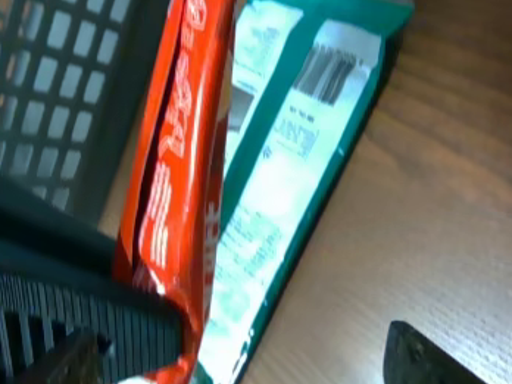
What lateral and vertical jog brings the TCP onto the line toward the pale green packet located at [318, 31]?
5.0 centimetres right, 3.9 centimetres up.
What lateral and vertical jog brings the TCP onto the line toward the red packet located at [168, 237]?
1.4 centimetres left, 2.1 centimetres up.
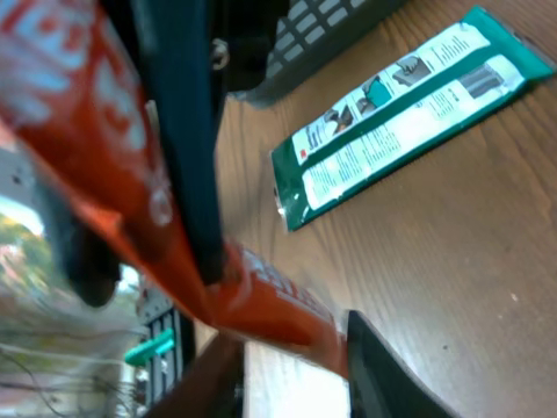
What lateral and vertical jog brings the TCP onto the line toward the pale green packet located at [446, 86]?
15.8 centimetres right, 2.4 centimetres up.
